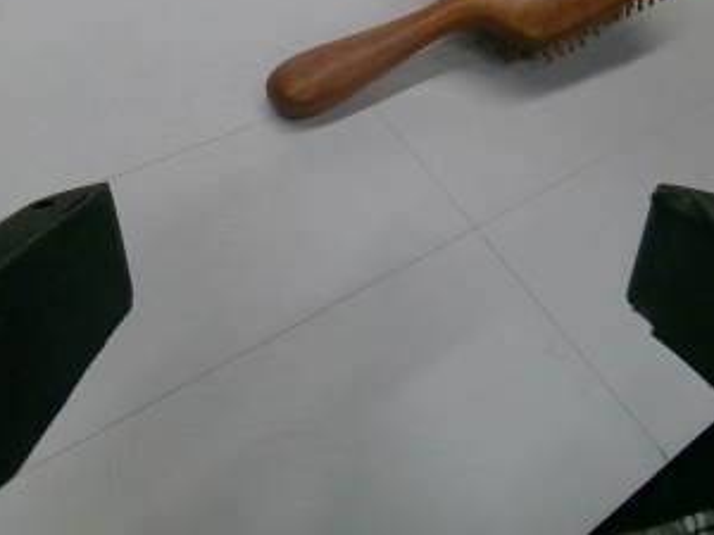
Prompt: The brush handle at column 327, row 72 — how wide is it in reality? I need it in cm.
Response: 2.3 centimeters

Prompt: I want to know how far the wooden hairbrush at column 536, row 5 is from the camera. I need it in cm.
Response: 24.3 centimeters

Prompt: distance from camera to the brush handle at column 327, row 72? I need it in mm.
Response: 231 millimeters

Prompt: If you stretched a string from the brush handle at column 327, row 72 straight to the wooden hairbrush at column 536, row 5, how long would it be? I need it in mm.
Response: 105 millimeters

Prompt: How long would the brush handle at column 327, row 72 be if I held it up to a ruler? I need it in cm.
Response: 10.1 centimeters

